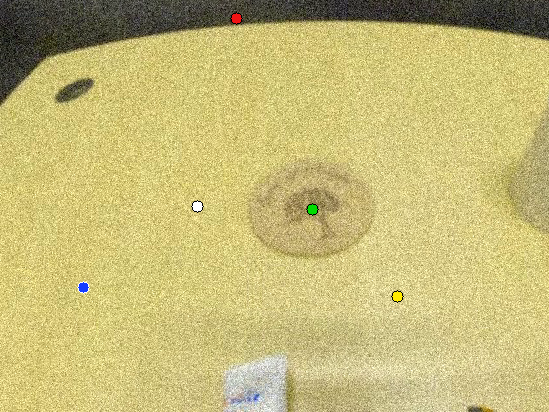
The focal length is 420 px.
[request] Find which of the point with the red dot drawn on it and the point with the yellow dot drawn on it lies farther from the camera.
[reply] the point with the red dot drawn on it
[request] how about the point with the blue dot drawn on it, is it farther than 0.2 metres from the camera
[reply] yes
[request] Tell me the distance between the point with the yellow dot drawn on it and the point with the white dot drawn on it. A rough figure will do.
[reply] 0.18 metres
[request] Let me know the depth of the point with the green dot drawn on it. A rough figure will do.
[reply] 0.32 metres
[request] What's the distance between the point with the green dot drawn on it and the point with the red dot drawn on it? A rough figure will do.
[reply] 0.59 metres
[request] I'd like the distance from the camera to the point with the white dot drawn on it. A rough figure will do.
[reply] 0.34 metres
